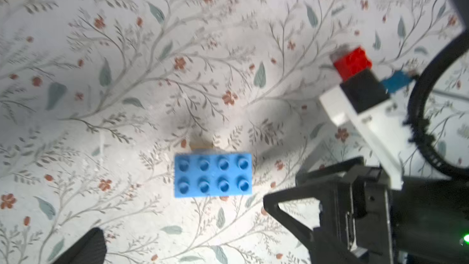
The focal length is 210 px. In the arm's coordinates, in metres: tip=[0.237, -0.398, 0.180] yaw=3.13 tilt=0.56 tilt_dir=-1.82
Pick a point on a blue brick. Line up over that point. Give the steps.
Blue brick: at (206, 174)
Spot straight below the gripper: (192, 192)
Offset right in the picture ≈ 0.011 m
Offset up in the picture ≈ 0.013 m
Picture right, in the arm's axes = (cos(yaw), sin(yaw)) = (cos(3.13), sin(3.13)) = (-1.000, 0.012)
Picture up, in the arm's axes = (-sin(yaw), cos(yaw)) = (-0.012, -1.000)
Move = offset right · picture right + offset up · picture up = 0.011 · (-1.000, 0.012) + 0.013 · (-0.012, -1.000) = (-0.011, -0.013) m
Goal = tip + move = (0.237, -0.398) + (-0.011, -0.013) = (0.226, -0.411) m
Distance to move = √((-0.011)² + (-0.013)²) = 0.017 m
Lined up to begin with (within 0.02 m)? 0.017 < 0.02, so yes
